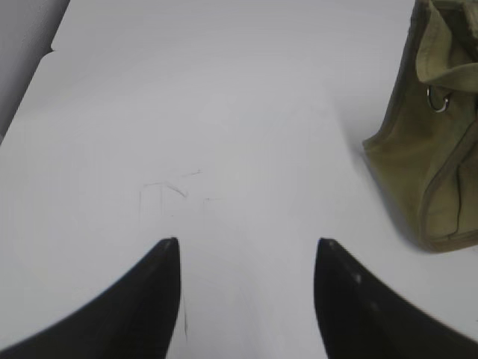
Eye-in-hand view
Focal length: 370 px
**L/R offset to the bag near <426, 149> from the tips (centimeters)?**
14.8 right

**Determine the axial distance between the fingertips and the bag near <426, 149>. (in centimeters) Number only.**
18.8

